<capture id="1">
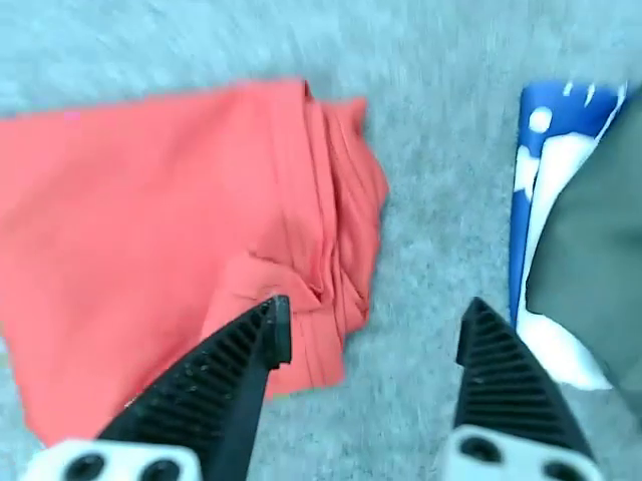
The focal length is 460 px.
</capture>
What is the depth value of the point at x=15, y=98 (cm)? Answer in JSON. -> {"value_cm": 21.4}
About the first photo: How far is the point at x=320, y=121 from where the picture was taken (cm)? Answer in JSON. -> {"value_cm": 23.9}
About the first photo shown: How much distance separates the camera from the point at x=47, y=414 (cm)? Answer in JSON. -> {"value_cm": 22.9}
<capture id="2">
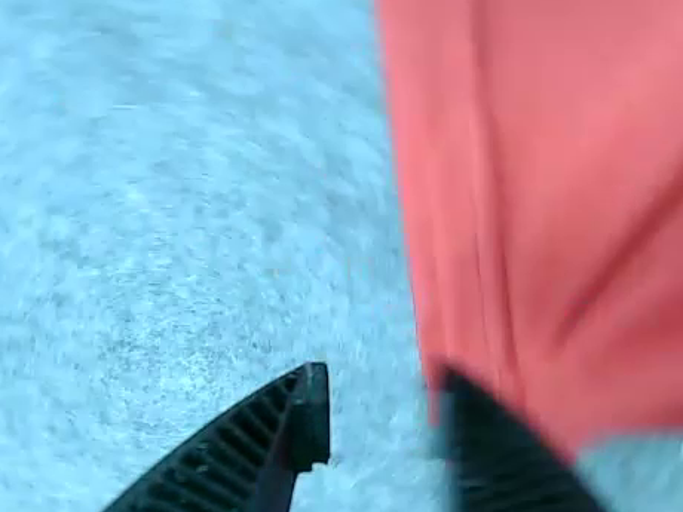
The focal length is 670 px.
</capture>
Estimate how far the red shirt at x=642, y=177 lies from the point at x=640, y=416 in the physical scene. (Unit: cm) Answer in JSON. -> {"value_cm": 5.8}
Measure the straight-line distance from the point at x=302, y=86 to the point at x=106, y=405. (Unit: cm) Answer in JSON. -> {"value_cm": 11.2}
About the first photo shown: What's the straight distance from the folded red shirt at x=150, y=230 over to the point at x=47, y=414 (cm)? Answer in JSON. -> {"value_cm": 10.5}
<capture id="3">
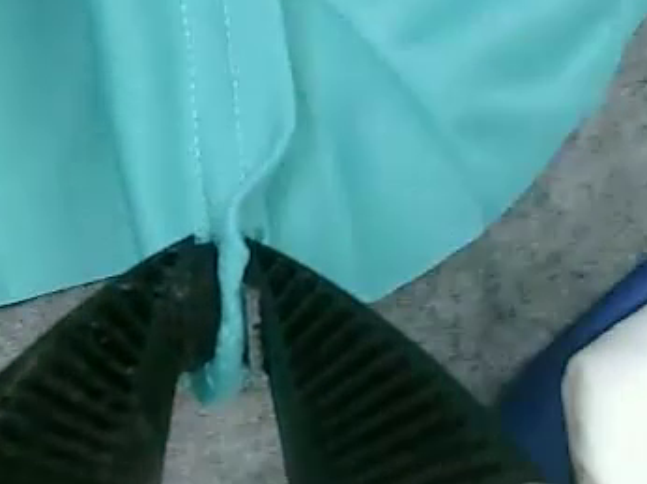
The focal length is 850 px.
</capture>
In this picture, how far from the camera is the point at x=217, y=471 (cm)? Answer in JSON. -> {"value_cm": 23.7}
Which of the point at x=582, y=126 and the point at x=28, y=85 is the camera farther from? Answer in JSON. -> {"value": "point at x=582, y=126"}
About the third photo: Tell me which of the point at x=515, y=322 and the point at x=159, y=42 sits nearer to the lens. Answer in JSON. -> {"value": "point at x=159, y=42"}
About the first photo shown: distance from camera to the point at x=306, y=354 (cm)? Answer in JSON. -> {"value_cm": 24.8}
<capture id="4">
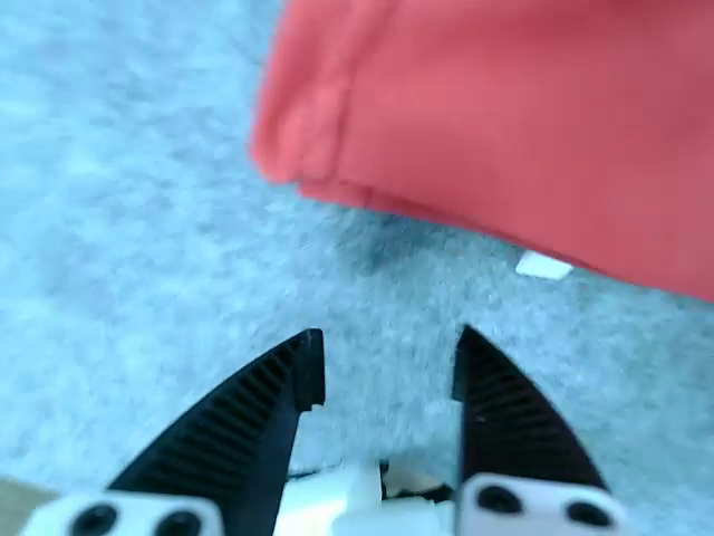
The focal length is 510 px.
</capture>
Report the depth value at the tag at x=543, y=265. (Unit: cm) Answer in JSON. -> {"value_cm": 15.8}
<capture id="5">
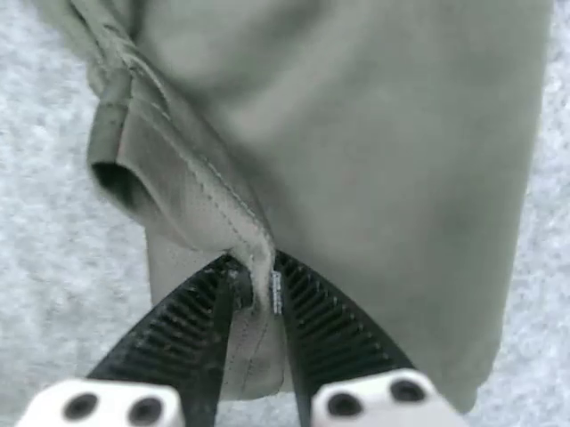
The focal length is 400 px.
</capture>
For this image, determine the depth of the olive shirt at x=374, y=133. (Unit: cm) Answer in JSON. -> {"value_cm": 13.7}
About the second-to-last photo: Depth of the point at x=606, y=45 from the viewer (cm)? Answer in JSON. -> {"value_cm": 11.9}
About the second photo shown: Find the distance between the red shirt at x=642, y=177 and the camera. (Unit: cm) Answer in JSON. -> {"value_cm": 16.5}
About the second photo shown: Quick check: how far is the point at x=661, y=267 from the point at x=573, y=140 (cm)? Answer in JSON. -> {"value_cm": 3.8}
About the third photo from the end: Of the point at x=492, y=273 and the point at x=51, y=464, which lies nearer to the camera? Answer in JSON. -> {"value": "point at x=51, y=464"}
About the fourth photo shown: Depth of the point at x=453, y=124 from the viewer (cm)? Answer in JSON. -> {"value_cm": 12.8}
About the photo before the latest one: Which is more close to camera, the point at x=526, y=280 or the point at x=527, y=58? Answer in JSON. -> {"value": "point at x=527, y=58"}
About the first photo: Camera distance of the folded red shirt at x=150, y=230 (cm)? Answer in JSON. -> {"value_cm": 23.0}
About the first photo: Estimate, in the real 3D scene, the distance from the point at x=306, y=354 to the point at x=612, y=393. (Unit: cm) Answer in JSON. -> {"value_cm": 20.6}
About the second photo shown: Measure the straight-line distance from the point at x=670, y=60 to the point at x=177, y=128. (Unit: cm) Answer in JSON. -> {"value_cm": 12.8}
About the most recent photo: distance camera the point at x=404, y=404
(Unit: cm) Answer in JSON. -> {"value_cm": 7.5}
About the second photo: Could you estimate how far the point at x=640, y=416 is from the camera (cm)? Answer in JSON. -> {"value_cm": 16.2}
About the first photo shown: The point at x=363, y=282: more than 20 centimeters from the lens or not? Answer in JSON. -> {"value": true}
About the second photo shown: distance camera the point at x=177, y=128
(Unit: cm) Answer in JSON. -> {"value_cm": 19.1}
